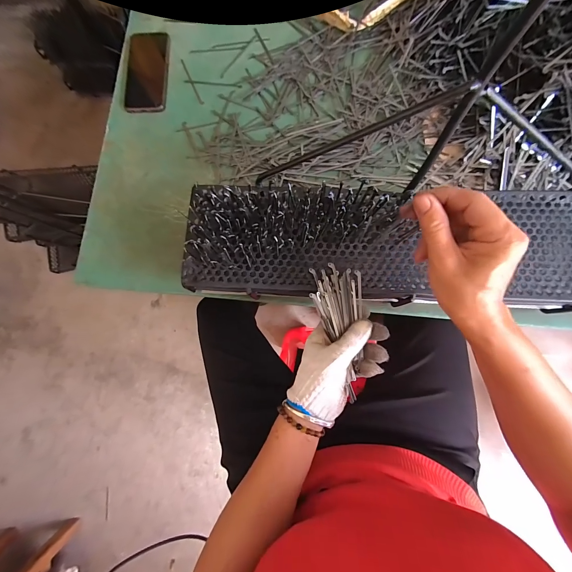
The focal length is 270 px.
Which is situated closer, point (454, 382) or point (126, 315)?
point (454, 382)

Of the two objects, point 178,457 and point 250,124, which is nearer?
point 250,124

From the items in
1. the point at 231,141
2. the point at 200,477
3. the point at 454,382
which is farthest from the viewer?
the point at 200,477

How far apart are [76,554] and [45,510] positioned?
0.20 metres

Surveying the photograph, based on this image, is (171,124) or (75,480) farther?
(75,480)

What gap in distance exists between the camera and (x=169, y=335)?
3.508ft

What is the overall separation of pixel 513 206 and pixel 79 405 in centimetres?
143.0

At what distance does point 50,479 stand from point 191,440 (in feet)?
1.93

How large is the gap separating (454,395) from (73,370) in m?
1.29

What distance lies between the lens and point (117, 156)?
48.7 cm

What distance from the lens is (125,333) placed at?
106.5 cm

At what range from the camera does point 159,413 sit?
1.02 metres

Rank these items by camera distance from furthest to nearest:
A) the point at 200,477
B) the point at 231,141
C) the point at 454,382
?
the point at 200,477, the point at 231,141, the point at 454,382

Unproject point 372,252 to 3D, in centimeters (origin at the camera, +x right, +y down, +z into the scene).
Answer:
(11.5, -4.5, 35.5)

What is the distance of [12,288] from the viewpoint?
3.626 ft

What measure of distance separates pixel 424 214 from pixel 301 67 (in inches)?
17.58

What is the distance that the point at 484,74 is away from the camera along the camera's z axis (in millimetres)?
204

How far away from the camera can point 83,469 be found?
1047mm

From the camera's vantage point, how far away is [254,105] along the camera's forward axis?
0.49 meters

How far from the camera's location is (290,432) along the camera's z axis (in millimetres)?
284

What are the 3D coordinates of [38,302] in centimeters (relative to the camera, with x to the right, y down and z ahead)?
(-108.3, 7.2, 117.0)

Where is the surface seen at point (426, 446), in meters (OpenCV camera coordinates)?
(0.215, 0.246, 0.405)

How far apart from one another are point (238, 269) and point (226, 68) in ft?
1.40
